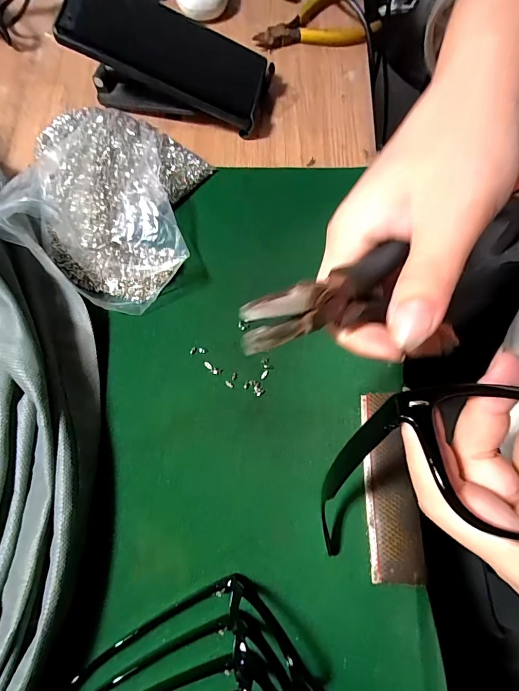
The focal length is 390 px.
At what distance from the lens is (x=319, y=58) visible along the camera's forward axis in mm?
395

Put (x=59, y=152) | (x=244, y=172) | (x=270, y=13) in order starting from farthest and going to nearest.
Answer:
(x=270, y=13) → (x=244, y=172) → (x=59, y=152)

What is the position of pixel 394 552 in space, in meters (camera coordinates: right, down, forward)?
(0.083, 0.129, 0.241)

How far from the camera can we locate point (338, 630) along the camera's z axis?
9.13 inches

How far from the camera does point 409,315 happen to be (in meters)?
0.14

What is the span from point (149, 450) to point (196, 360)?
0.239ft

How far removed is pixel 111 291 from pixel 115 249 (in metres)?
0.03

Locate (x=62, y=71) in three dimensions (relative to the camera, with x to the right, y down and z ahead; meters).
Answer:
(-0.197, -0.272, 0.388)

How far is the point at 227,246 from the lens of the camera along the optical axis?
322 mm

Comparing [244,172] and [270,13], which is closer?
[244,172]

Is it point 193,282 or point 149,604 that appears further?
point 193,282

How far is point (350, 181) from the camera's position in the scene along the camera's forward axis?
0.34m

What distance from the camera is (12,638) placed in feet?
0.65

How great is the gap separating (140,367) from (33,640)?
0.17 metres

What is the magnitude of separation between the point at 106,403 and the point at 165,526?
94mm

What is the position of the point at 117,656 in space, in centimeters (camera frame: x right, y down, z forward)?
(-8.6, 18.8, 21.9)

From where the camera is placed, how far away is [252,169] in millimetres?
347

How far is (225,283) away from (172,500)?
6.51 inches

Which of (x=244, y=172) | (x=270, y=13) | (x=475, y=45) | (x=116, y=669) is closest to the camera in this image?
(x=475, y=45)

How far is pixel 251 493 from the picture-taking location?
25.5cm

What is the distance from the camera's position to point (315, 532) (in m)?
0.25

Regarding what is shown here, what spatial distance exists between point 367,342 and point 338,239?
0.04 metres

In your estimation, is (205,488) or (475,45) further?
(205,488)
